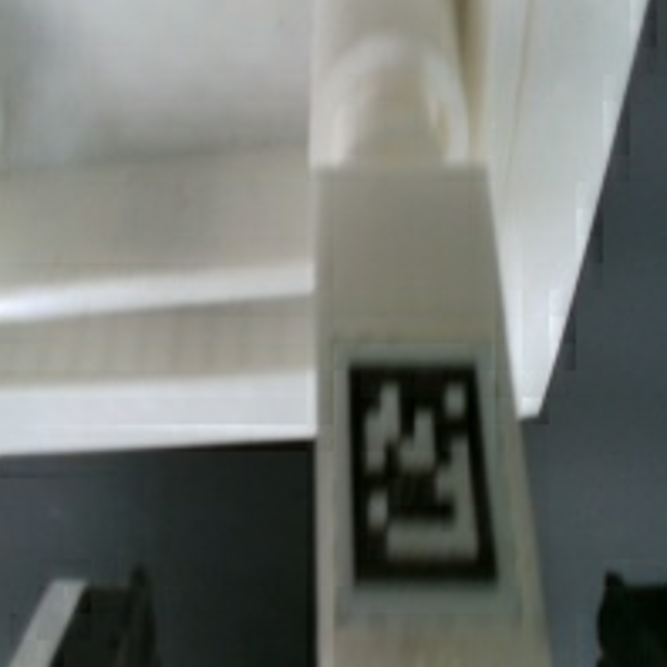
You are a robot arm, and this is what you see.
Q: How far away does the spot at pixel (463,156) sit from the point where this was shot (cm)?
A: 11.7 centimeters
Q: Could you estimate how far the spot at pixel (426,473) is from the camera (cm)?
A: 8.1 centimeters
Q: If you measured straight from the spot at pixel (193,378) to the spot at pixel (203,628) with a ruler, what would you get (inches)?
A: 7.6 inches
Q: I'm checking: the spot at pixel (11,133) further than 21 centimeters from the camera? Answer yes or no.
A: no
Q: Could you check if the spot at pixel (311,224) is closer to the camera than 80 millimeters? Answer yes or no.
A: no
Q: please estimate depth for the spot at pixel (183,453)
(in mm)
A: 229 millimeters
